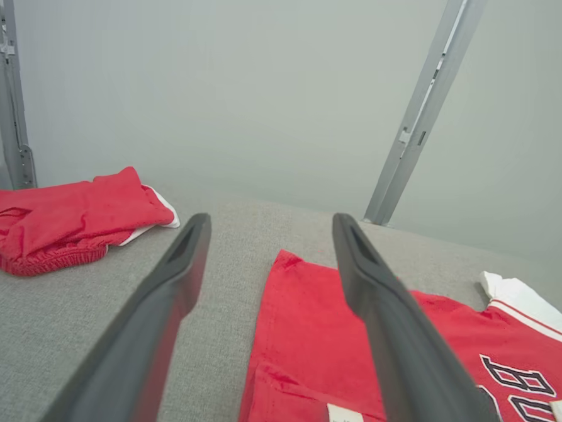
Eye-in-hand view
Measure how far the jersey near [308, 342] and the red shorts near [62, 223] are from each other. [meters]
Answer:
Roughly 0.273 meters.
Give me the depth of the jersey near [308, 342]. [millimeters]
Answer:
Roughly 285 millimeters.
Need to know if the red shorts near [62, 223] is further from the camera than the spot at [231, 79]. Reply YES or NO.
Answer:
NO.
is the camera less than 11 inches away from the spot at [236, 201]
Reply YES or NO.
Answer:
NO.
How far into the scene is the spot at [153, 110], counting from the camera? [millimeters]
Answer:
Roughly 760 millimeters.
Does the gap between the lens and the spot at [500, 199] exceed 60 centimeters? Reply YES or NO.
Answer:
YES.
